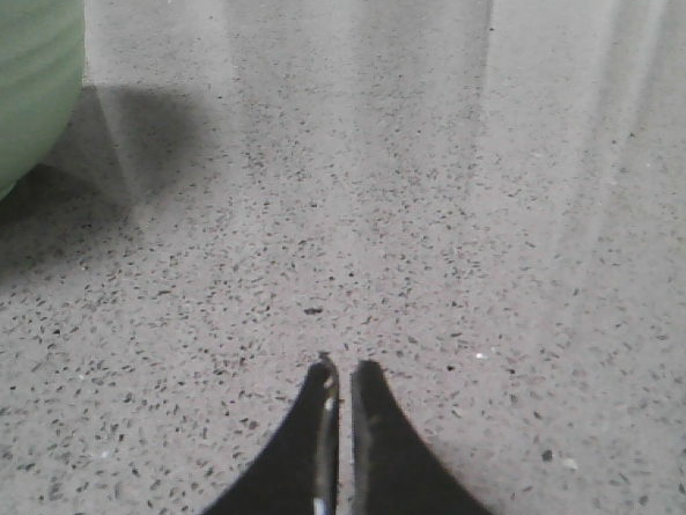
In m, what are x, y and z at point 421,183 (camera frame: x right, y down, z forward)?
(0.035, -0.033, 0.252)

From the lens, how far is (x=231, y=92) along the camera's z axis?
0.344m

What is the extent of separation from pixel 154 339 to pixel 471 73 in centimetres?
26.2

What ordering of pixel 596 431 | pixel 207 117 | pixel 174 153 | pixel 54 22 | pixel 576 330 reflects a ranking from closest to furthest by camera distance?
1. pixel 596 431
2. pixel 576 330
3. pixel 54 22
4. pixel 174 153
5. pixel 207 117

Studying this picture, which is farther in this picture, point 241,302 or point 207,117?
point 207,117

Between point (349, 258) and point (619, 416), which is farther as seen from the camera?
point (349, 258)

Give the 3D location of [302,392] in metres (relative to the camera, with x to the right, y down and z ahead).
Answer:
(-0.007, 0.024, 0.099)

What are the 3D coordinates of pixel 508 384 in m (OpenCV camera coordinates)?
(0.047, 0.036, 0.163)

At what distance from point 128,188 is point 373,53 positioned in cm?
20.8

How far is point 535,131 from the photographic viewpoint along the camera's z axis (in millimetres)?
287

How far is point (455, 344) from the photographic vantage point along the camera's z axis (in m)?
0.176

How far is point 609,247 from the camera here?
21.2 centimetres

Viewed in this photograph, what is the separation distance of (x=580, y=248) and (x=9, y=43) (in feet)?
0.687

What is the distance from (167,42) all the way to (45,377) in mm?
326

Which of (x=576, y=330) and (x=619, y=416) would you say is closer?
(x=619, y=416)

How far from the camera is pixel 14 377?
172 mm

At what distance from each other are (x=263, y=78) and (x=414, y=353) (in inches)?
9.76

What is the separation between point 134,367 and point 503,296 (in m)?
0.121

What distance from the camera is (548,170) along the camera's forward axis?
0.256 m

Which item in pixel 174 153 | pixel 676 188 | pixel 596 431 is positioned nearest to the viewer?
pixel 596 431

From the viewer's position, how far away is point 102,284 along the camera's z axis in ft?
0.672

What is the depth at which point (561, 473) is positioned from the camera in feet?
0.463

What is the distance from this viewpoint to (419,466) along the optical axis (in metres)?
0.077
